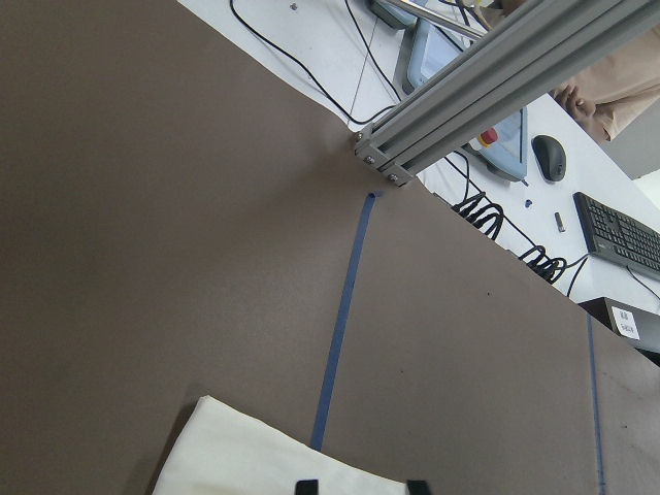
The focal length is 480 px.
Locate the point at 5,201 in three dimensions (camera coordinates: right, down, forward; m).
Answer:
(-0.189, -0.028, 0.279)

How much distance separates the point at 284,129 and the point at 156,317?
0.212m

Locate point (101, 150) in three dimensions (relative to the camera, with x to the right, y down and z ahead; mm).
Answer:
(-155, -68, 325)

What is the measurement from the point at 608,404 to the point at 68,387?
0.636 metres

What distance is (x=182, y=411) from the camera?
0.298 meters

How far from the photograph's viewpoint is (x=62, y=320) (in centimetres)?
27.5

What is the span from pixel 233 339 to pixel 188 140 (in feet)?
0.514

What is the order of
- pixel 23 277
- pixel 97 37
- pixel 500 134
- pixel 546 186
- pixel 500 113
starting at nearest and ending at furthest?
1. pixel 23 277
2. pixel 97 37
3. pixel 500 113
4. pixel 500 134
5. pixel 546 186

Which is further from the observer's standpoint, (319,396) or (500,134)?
(500,134)

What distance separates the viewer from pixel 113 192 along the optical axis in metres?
0.320

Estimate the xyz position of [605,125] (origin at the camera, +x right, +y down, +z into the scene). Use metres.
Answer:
(0.890, -0.404, 1.546)

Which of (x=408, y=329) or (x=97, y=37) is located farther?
(x=408, y=329)

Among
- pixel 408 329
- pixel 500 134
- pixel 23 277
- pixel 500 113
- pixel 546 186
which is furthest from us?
pixel 546 186

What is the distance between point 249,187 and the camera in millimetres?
390

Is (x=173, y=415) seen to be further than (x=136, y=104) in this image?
No

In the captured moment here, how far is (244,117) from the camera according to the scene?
0.413 meters

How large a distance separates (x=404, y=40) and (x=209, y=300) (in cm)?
68.8

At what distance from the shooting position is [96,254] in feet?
0.983

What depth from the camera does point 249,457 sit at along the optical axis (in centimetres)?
31.0

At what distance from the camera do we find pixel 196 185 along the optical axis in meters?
0.361

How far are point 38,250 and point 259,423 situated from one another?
17.3cm

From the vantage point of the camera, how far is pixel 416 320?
0.456 meters

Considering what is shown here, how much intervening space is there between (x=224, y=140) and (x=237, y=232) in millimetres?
81
